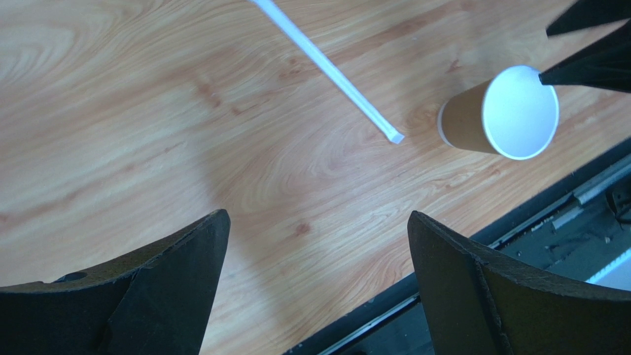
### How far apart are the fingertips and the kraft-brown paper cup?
0.236 m.

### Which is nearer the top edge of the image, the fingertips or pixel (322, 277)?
The fingertips.

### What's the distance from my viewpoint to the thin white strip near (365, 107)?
0.355 m.

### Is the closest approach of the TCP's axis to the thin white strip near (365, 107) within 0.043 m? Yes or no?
No.

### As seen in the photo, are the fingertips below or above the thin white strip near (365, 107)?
Below.

